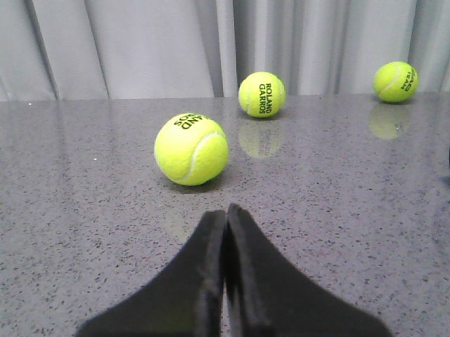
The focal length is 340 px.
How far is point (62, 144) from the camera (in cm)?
44.5
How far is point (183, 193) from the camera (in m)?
0.319
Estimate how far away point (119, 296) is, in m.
0.207
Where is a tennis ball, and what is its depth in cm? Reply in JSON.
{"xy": [191, 145], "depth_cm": 29.5}
